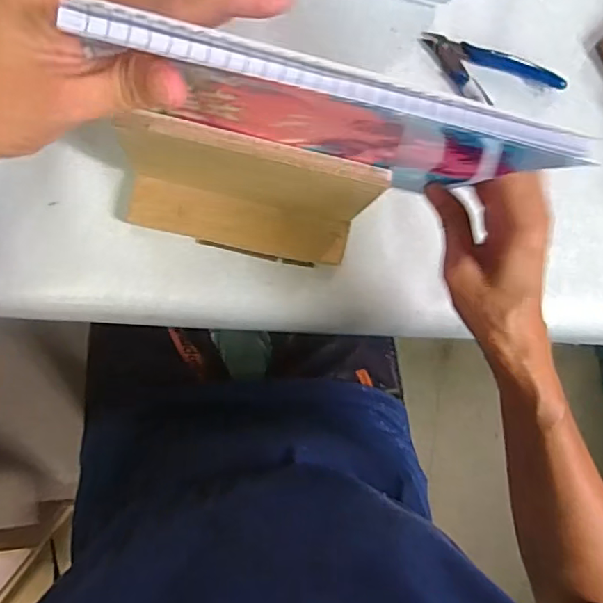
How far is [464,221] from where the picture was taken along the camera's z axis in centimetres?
31.7

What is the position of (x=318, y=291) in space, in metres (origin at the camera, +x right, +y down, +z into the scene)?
(0.013, -0.008, 0.412)

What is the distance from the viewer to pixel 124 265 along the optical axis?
0.389m

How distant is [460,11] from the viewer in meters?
0.437

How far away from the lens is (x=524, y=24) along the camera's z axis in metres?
0.444

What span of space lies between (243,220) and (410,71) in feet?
0.589

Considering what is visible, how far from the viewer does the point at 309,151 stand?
0.296 metres

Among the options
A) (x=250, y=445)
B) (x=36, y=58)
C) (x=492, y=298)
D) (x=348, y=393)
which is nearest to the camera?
(x=36, y=58)

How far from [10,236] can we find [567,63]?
457mm

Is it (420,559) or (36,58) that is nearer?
(36,58)

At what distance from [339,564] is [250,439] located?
0.195 meters

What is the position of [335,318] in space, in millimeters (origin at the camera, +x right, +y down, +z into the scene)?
(27, 13, 424)

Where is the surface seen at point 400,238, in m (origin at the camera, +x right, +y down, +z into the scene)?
(0.076, -0.048, 0.413)

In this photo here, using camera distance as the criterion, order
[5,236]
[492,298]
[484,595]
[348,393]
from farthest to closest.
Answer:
[348,393] → [5,236] → [492,298] → [484,595]

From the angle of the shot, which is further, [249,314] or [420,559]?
[249,314]

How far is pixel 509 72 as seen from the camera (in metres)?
0.430

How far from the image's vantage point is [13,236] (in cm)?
37.6

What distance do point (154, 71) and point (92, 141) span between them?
0.736 ft

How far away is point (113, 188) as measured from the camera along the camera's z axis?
38.7 centimetres

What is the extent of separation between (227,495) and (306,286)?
0.158 m

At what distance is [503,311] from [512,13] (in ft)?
0.972

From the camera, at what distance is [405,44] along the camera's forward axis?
42.3cm

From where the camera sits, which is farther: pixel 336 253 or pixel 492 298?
pixel 336 253
